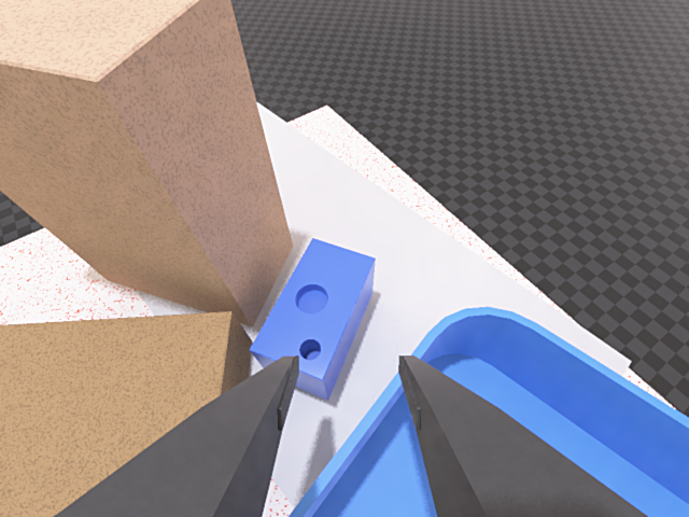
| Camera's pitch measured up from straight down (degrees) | 33° |
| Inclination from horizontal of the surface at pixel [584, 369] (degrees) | 89° |
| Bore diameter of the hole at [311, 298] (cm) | 2 cm |
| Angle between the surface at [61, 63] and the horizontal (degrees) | 0° |
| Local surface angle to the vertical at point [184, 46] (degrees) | 0° |
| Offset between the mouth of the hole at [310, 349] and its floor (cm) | 2 cm |
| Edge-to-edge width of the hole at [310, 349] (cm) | 1 cm |
